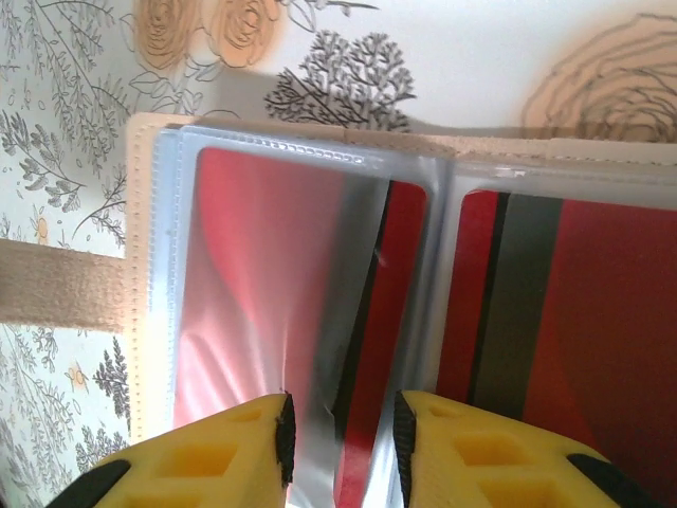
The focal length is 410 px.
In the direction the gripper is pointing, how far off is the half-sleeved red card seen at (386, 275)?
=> 8 millimeters
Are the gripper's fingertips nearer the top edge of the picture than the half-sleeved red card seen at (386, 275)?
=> no
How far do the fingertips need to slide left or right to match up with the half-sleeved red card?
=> right 8 millimeters
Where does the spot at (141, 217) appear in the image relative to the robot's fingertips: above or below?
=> above
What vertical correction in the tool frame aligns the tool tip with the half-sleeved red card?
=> up 31 millimeters
